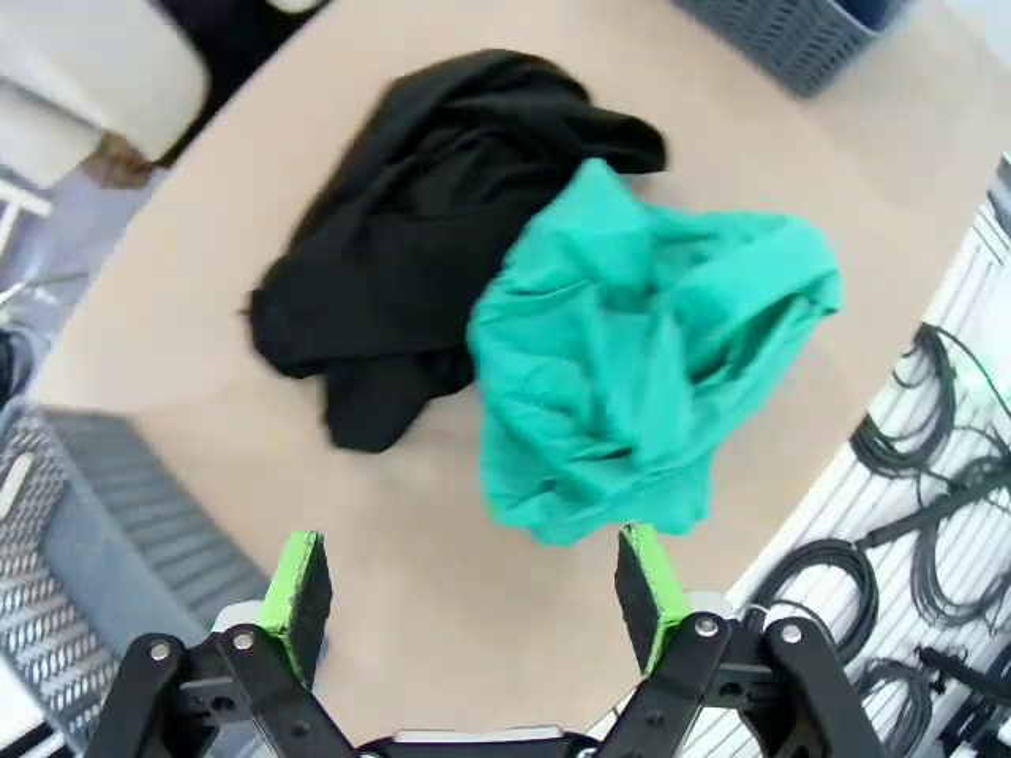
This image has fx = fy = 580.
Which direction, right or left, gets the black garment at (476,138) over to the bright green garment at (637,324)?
right
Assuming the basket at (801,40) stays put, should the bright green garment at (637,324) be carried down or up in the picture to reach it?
up
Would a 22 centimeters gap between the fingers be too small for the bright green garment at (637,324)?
nope
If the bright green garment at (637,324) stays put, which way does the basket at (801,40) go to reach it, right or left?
left
